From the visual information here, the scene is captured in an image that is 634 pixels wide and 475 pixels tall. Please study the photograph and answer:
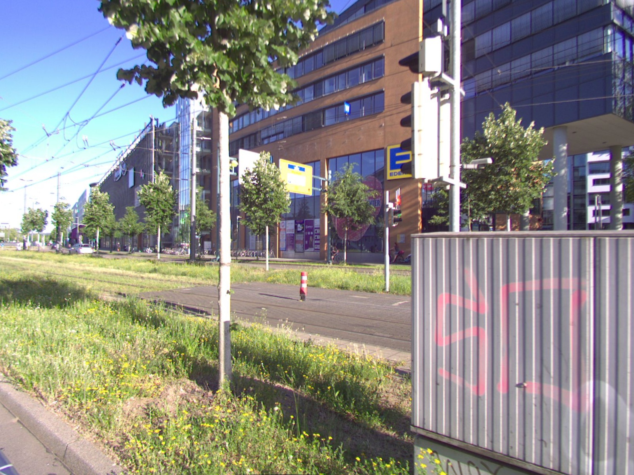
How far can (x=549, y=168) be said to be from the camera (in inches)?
566

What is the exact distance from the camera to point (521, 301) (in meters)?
12.0

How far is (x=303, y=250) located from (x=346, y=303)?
32.9 m

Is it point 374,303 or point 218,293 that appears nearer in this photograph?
point 374,303

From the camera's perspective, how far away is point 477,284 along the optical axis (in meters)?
15.1

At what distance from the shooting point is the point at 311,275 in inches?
717

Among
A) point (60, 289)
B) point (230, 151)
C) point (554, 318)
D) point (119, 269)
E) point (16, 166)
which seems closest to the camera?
point (230, 151)

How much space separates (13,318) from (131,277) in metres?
12.6

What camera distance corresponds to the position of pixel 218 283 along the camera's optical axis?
16.5m

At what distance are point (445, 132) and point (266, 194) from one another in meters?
15.9

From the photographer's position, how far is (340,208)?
97.7 feet

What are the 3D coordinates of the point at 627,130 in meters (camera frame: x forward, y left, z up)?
(30.75, -22.58, 7.65)

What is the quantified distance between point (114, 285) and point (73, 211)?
33669mm

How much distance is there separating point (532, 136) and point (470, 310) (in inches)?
279

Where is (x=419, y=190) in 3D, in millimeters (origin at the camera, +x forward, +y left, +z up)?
(35092, -8775, 3972)

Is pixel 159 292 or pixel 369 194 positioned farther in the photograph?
pixel 369 194

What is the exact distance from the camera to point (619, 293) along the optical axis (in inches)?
529

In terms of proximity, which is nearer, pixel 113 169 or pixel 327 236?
pixel 113 169

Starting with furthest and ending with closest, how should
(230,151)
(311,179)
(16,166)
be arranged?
(311,179), (16,166), (230,151)

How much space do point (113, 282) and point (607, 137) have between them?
120 ft

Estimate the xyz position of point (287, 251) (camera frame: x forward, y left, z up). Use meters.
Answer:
(45.78, 3.50, -1.62)

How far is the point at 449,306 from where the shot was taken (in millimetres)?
10915

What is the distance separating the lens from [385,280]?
1407 centimetres
